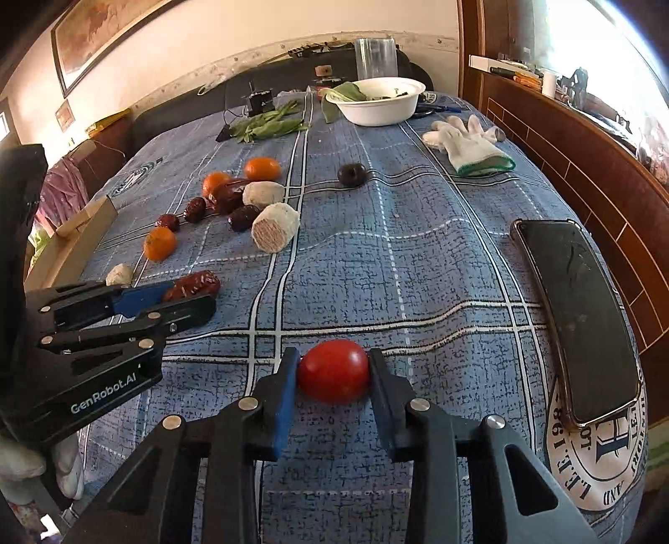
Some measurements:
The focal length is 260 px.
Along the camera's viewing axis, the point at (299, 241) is 18.7cm out.
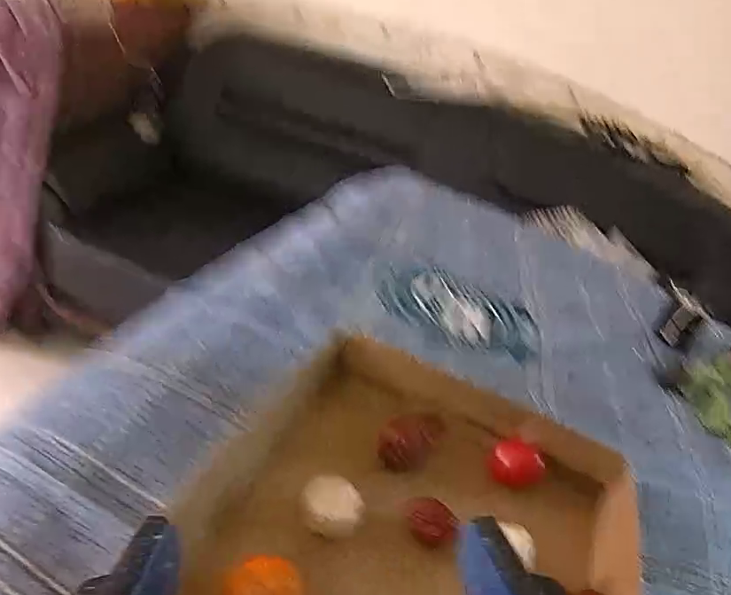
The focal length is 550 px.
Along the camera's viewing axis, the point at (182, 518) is 19.8cm out.
